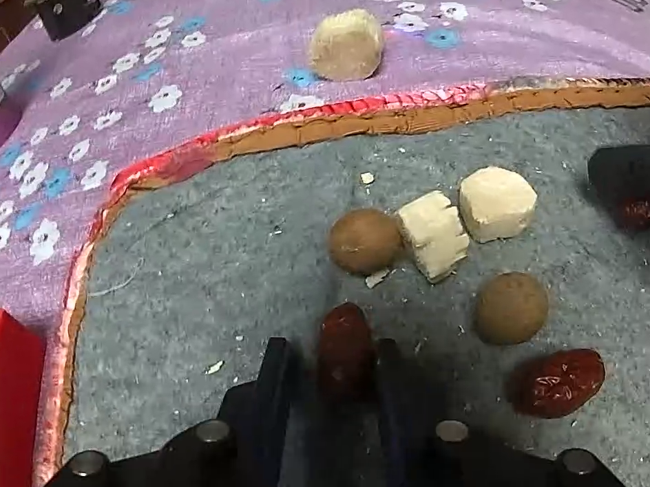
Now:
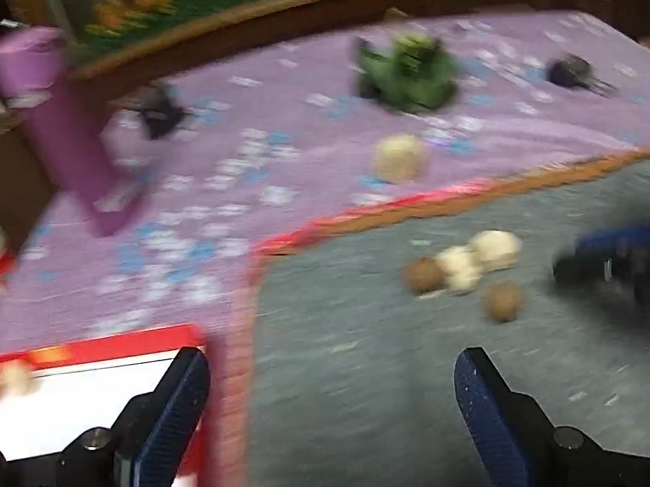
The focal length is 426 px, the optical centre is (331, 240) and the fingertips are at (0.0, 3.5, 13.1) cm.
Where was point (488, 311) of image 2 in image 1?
[480, 324]
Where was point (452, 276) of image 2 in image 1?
[418, 249]
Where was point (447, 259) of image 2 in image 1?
[410, 215]
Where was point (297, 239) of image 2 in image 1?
[169, 164]
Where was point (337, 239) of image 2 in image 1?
[229, 164]
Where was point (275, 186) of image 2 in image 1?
[168, 85]
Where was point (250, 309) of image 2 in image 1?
[83, 281]
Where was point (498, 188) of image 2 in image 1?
[496, 97]
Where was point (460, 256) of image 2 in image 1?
[433, 210]
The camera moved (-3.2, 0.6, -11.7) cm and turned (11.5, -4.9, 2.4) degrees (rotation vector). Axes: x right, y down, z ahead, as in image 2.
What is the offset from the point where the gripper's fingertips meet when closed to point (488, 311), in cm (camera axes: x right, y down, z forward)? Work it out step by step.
In image 1: (480, 324)
Lens distortion: small
With the camera's turn undone = (480, 324) rotated by (-11.5, 4.9, -2.4) degrees = (539, 415)
Parallax in y = 415 - 311 = 104 px
Pixels from centre = 415 - 240 = 175 px
Depth = (focal length * move down - pixels from centre * move ahead) / parallax = (426 * 0.6 - 175 * (-11.7)) / 104 = (255.6 - (-2047.5)) / 104 = 2303.1 / 104 = 22.1 cm
Right of the camera: about 8.6 cm
Down from the camera: about 3.9 cm
Offset = (right, down, depth) - fingertips = (8.6, 3.9, 22.1) - (0.0, 3.5, 13.1) = (8.6, 0.4, 9.0) cm
Between the fingers? no
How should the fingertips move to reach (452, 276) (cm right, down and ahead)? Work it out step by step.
In image 1: (418, 249)
Lens distortion: small
With the camera's turn undone = (418, 249) rotated by (-11.5, 4.9, -2.4) degrees = (462, 333)
Parallax in y = 333 - 276 = 57 px
Pixels from centre = 333 - 240 = 93 px
Depth = (focal length * move down - pixels from centre * move ahead) / parallax = (426 * 0.6 - 93 * (-11.7)) / 57 = (255.6 - (-1088.1)) / 57 = 1343.7 / 57 = 23.6 cm
Right of the camera: about 6.9 cm
Down from the camera: about 2.1 cm
Offset = (right, down, depth) - fingertips = (6.9, 2.1, 23.6) - (0.0, 3.5, 13.1) = (6.9, -1.4, 10.5) cm
Between the fingers? no
